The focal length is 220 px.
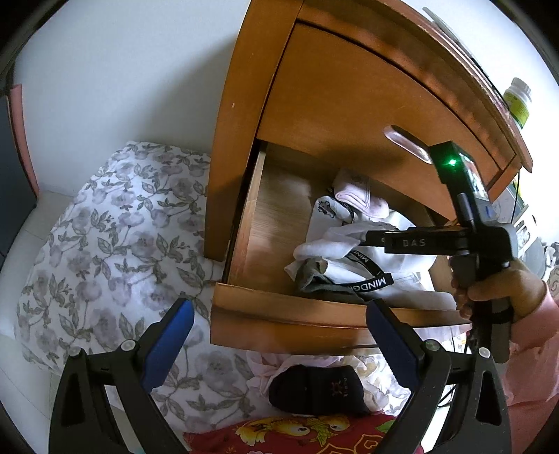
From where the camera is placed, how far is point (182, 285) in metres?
0.36

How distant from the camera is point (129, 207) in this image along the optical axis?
416mm

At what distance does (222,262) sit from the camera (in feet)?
1.37

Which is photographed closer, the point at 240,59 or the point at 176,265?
the point at 240,59

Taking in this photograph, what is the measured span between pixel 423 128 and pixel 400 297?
199 mm

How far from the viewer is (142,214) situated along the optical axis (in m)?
0.42

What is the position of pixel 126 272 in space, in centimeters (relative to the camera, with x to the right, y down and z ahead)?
(-29.3, 6.6, 33.5)

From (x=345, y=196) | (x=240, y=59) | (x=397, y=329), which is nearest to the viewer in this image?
(x=397, y=329)

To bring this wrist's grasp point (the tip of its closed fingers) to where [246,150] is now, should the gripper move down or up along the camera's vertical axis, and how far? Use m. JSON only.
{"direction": "up", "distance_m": 0.138}

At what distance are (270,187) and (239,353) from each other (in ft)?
0.93

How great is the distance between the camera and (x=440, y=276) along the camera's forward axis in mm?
294

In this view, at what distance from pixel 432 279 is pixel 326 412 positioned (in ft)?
0.94

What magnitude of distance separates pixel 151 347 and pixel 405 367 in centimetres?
10.2

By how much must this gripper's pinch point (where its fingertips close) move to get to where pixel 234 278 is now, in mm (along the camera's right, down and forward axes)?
(-35, -3, 35)

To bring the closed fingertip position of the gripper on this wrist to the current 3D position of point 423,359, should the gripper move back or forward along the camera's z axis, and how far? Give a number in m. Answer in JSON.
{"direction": "back", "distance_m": 0.071}

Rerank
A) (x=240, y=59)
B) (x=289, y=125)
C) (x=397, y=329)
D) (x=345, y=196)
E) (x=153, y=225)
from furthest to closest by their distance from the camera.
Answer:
(x=153, y=225) → (x=345, y=196) → (x=289, y=125) → (x=240, y=59) → (x=397, y=329)

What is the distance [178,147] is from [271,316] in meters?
0.66

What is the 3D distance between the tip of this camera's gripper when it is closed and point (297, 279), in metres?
0.08

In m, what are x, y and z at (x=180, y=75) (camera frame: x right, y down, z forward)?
(-0.277, -0.458, 0.425)

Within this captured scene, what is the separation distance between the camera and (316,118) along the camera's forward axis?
20.5 cm

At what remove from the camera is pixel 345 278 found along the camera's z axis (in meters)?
0.19

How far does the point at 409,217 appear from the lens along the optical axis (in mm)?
405

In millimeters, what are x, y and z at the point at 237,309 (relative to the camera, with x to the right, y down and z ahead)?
(-24, 41, 117)

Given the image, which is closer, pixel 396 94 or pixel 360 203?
pixel 396 94

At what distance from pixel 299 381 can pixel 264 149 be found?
1.143ft

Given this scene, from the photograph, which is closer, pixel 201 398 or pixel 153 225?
pixel 201 398

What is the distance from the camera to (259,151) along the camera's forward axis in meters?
0.27
